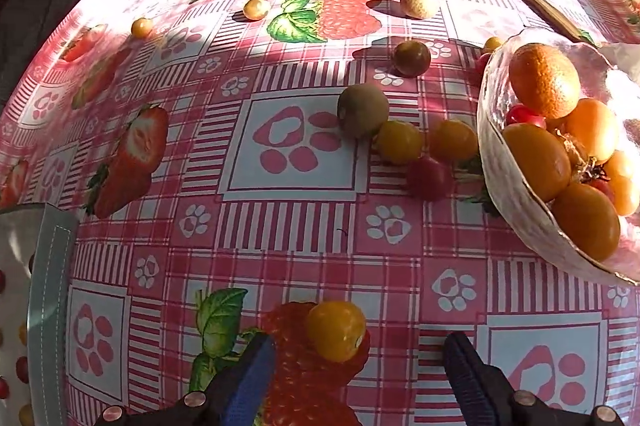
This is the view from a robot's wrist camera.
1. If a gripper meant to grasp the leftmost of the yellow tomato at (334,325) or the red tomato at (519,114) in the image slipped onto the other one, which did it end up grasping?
The red tomato.
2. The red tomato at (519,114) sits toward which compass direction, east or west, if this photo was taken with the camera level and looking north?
East.
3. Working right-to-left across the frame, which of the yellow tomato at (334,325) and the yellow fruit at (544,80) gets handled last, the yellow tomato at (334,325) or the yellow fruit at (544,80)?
The yellow tomato.
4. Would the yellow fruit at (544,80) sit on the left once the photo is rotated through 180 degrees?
Yes.
